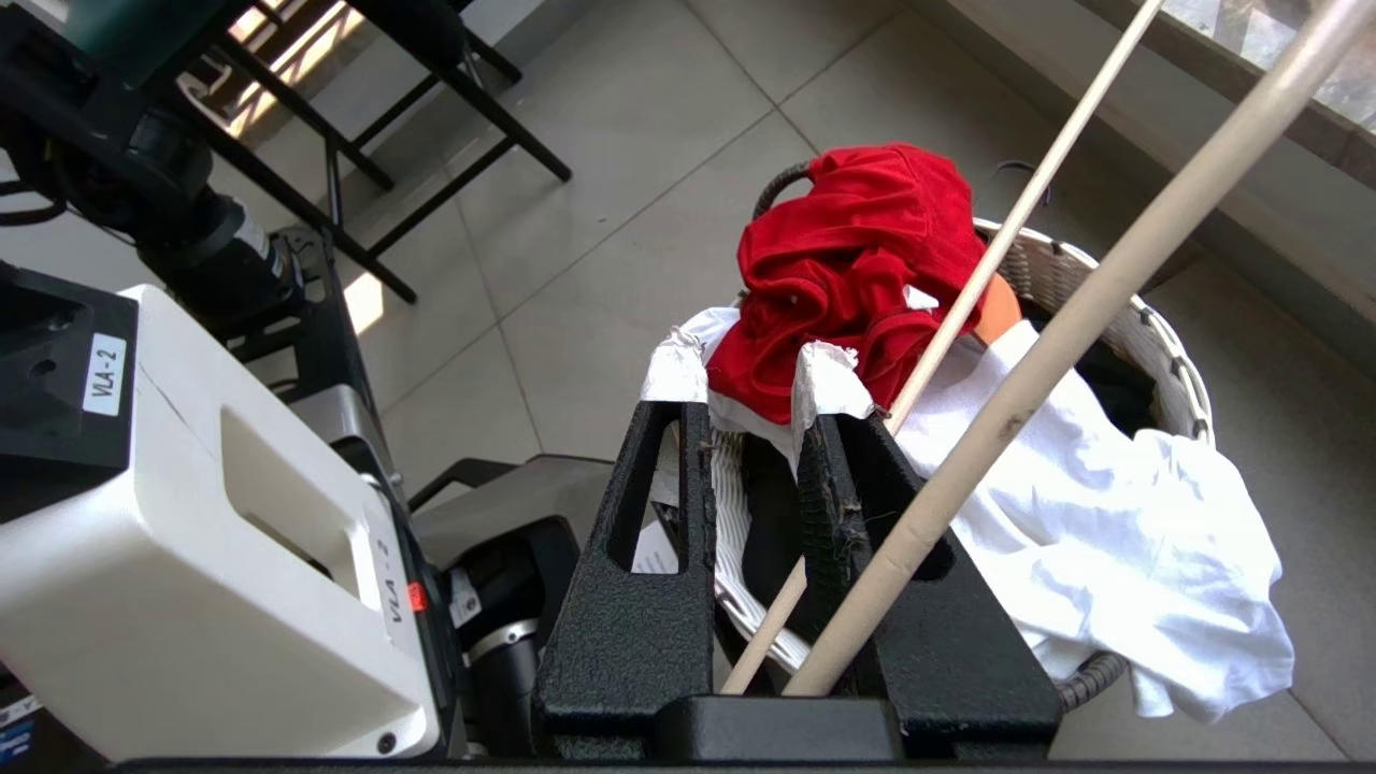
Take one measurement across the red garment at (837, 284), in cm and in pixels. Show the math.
Actual size ≈ 22.6 cm
Edge pixels: (758, 413), (921, 150)
Size in pixels = √((921 − 758)² + (413 − 150)²) = 309 px
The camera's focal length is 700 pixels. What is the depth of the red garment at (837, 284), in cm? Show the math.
Distance = focal length × actual size ÷ size in pixels = 700 × 22.6 ÷ 309 = 51.2 cm
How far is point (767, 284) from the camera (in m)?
0.487
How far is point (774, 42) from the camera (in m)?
1.186
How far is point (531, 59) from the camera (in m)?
1.543
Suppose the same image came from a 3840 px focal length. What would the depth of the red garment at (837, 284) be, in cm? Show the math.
Distance = focal length × actual size ÷ size in pixels = 3840 × 22.6 ÷ 309 = 280.9 cm
